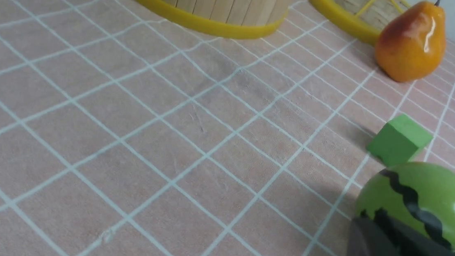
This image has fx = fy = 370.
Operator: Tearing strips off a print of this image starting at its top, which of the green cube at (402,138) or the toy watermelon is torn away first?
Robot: The green cube.
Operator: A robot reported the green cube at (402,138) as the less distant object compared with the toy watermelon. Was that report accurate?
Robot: No.
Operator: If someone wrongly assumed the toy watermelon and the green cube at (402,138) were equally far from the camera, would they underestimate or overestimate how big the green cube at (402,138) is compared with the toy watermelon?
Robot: Underestimate.
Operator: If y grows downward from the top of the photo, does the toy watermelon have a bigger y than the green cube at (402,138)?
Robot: Yes.
